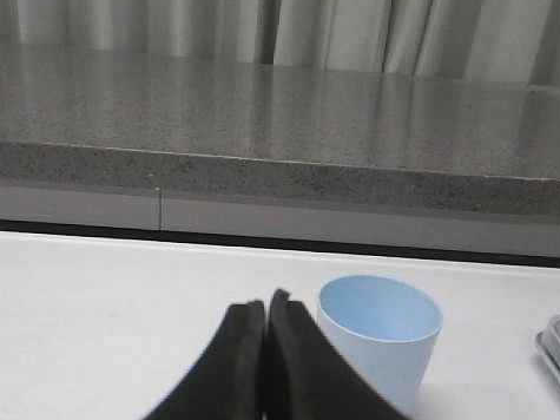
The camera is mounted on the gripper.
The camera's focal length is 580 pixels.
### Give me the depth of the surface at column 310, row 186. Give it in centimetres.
56.7 centimetres

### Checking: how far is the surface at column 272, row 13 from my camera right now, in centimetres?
113.9 centimetres

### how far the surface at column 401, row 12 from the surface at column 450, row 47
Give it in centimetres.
13.2 centimetres

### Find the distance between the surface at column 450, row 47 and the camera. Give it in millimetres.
1180 millimetres

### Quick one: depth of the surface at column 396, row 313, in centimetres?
38.6 centimetres

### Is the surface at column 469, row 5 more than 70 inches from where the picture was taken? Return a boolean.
false

